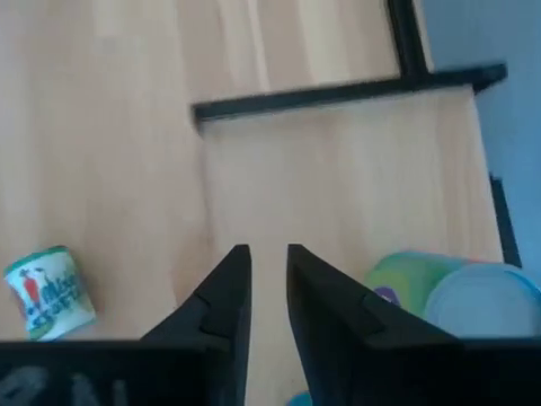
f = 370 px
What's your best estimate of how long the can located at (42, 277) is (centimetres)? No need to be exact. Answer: 8
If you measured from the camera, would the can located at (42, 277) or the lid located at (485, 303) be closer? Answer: lid
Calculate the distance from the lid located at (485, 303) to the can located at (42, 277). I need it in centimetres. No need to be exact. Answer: 35
